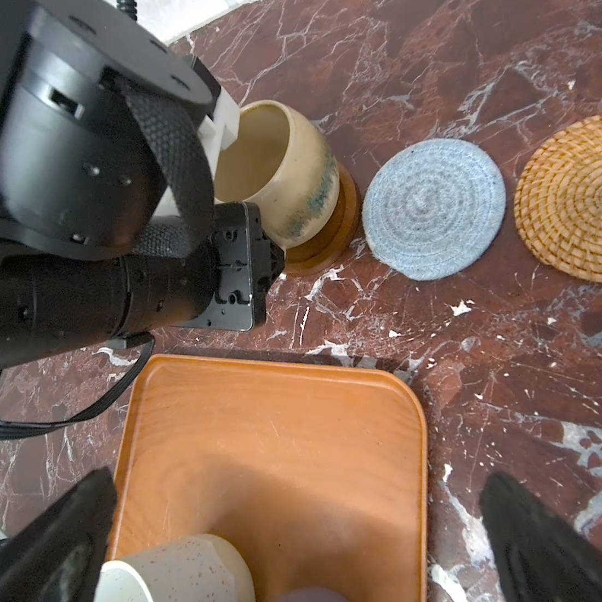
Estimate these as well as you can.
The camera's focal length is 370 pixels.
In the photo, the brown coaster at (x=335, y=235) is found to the right of the gripper.
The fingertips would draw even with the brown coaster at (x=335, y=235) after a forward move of 23.6 cm.
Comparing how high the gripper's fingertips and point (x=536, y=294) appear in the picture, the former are lower.
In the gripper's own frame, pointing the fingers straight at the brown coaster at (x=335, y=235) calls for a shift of 4.0 cm right and 2.7 cm down.
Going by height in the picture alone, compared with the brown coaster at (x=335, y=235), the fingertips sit lower.
